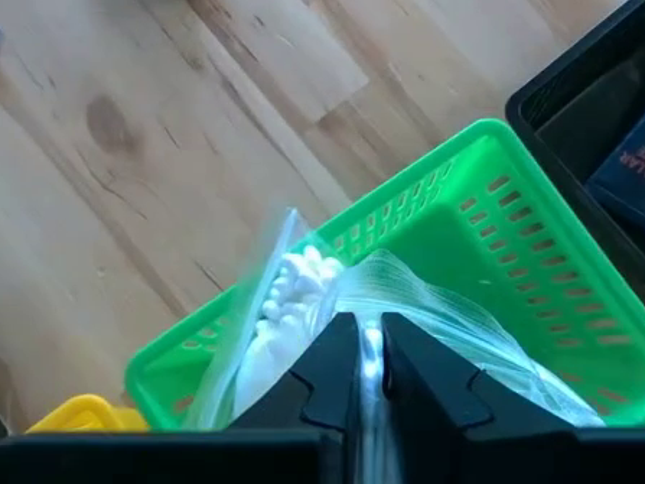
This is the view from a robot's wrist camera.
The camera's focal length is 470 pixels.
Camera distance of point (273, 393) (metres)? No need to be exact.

0.07m

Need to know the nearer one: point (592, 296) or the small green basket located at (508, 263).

Point (592, 296)

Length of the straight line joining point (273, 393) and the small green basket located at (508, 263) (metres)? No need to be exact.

0.15m

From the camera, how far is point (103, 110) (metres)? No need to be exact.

0.22m

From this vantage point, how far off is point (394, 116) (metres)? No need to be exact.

0.22m

